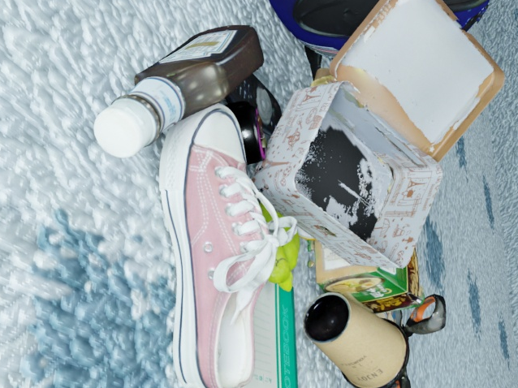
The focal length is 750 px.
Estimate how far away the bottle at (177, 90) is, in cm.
57.4
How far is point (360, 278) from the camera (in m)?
0.847
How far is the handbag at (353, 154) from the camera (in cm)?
92.7
